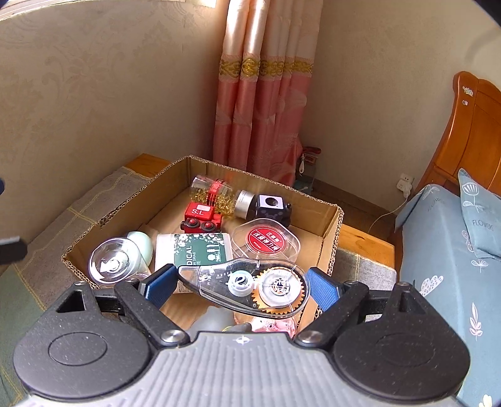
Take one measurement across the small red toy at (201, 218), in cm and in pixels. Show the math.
Actual size: about 5.0 cm
Opposite edges: (184, 216), (221, 221)
Apparent size = sqrt((221 - 184)^2 + (221 - 216)^2) = 37 px
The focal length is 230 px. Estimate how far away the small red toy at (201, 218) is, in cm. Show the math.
Distance = focal length * actual size / apparent size = 230 * 5.0 / 37 = 31.1 cm
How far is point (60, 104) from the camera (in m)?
0.254
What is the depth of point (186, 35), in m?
0.421
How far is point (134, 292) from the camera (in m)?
0.080
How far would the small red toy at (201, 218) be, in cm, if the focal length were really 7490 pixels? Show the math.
Distance = focal length * actual size / apparent size = 7490 * 5.0 / 37 = 1012.2 cm
